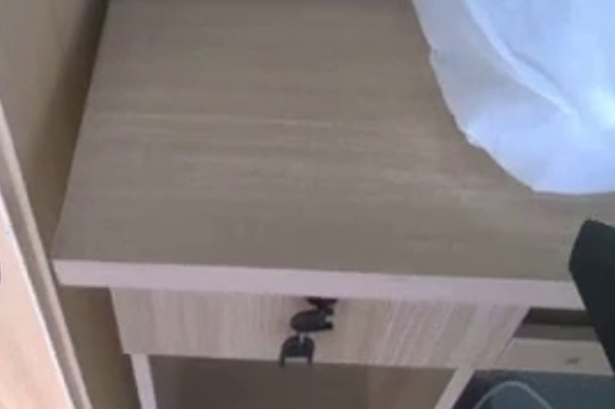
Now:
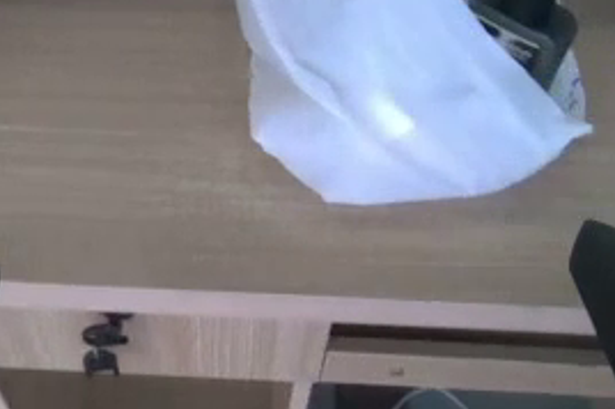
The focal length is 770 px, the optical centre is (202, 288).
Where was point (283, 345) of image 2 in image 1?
[472, 331]
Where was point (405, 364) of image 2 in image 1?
[584, 351]
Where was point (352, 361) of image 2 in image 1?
[532, 348]
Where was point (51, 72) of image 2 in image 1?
[234, 64]
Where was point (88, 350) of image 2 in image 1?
[290, 336]
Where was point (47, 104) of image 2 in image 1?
[236, 95]
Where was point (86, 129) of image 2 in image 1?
[280, 120]
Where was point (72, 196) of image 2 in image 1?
[279, 185]
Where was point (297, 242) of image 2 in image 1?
[508, 231]
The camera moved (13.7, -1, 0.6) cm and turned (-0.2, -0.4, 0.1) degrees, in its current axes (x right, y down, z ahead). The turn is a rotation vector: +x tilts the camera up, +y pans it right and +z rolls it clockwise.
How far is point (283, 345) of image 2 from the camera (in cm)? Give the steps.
In image 1: (472, 331)
Lens distortion: small
Corrected for the turn = (472, 331) rotated by (0.2, 0.4, -0.1) degrees = (478, 328)
Shift in x = 478 − 283 = 195 px
Pixels from centre = 478 − 202 = 276 px
Depth = (focal length × move right − pixels from centre × move ahead) ÷ shift = (770 × 13.7 − 276 × 0.6) ÷ 195 = (10549 − 165.6) ÷ 195 = 10383.4 ÷ 195 = 53.2 cm
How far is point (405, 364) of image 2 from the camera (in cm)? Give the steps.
In image 1: (584, 351)
Lens distortion: small
Corrected for the turn = (584, 351) rotated by (0.2, 0.4, -0.1) degrees = (591, 348)
Shift in x = 591 − 405 = 186 px
Pixels from centre = 591 − 202 = 389 px
Depth = (focal length × move right − pixels from centre × move ahead) ÷ shift = (770 × 13.7 − 389 × 0.6) ÷ 186 = (10549 − 233.4) ÷ 186 = 10315.6 ÷ 186 = 55.5 cm
